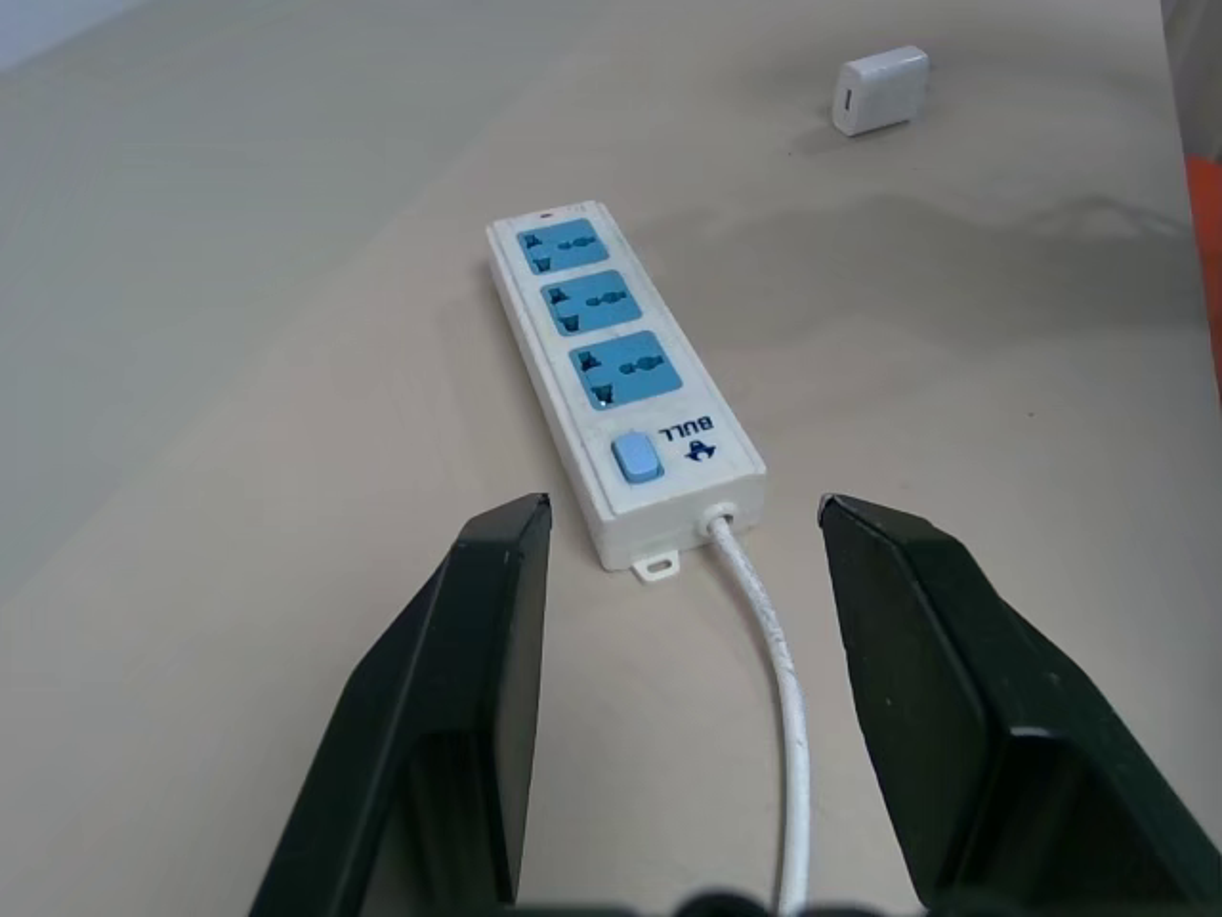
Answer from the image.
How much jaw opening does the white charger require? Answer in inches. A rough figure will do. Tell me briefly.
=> 2 inches
